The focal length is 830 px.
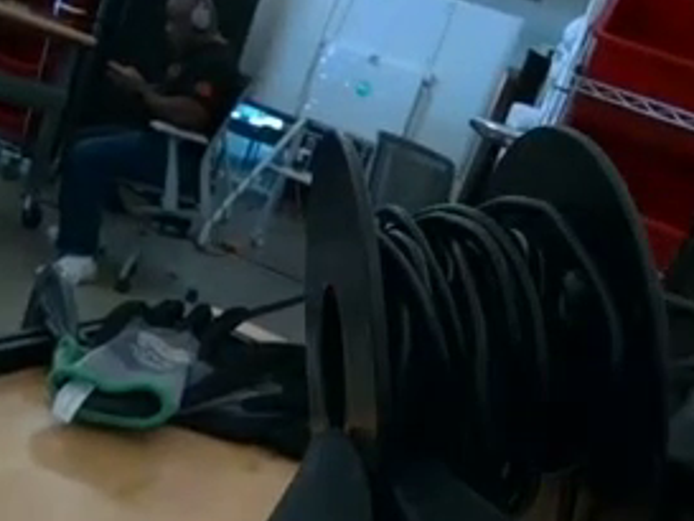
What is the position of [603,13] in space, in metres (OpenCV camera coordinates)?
(0.540, -0.518, 1.820)

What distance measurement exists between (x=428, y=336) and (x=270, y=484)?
0.403 m

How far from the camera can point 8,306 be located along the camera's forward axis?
9.624ft

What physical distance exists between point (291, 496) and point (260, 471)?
1.431ft

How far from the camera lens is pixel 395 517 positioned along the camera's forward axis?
0.273 ft

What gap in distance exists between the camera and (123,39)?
4042mm

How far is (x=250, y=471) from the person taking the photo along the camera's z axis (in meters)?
0.499

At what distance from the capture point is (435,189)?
345.1 centimetres

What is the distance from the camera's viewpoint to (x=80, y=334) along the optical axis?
55.1cm

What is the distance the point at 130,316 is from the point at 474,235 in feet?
1.717

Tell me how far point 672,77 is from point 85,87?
292.5cm

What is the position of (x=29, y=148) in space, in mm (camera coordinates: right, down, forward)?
(-1554, -543, 4003)

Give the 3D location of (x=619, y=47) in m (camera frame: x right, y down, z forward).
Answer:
(0.554, -0.433, 1.757)

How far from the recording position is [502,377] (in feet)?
0.391

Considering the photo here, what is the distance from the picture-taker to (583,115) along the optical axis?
6.073 ft

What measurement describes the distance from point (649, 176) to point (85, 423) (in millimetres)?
1609

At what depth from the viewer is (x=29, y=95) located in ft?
12.140

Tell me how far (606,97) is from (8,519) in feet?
5.488
